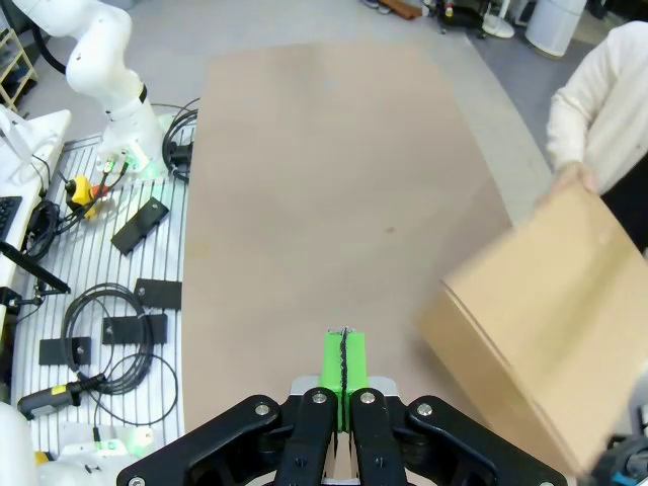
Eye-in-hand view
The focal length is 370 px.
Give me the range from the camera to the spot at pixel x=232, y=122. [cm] ~73.5 cm
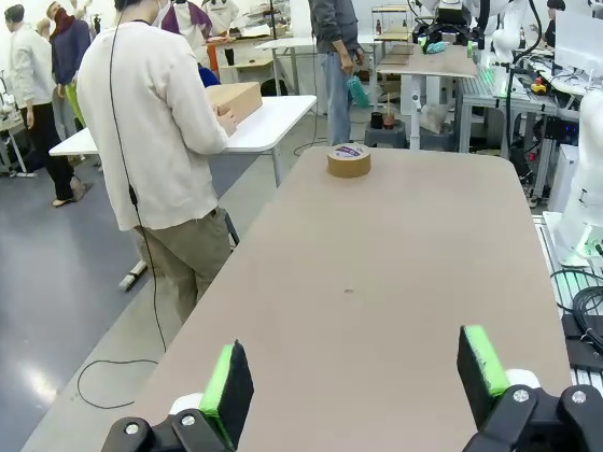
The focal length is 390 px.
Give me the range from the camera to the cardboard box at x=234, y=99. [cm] ~136.3 cm
